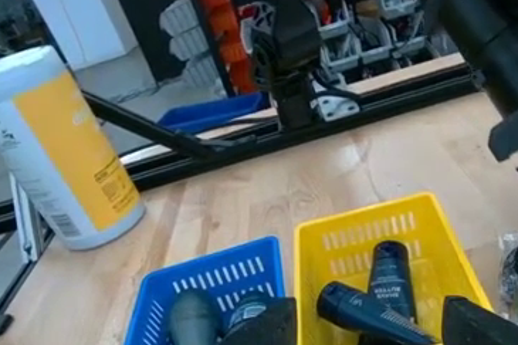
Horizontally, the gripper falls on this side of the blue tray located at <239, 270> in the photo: right
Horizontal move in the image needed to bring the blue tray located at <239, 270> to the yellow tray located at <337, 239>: right.
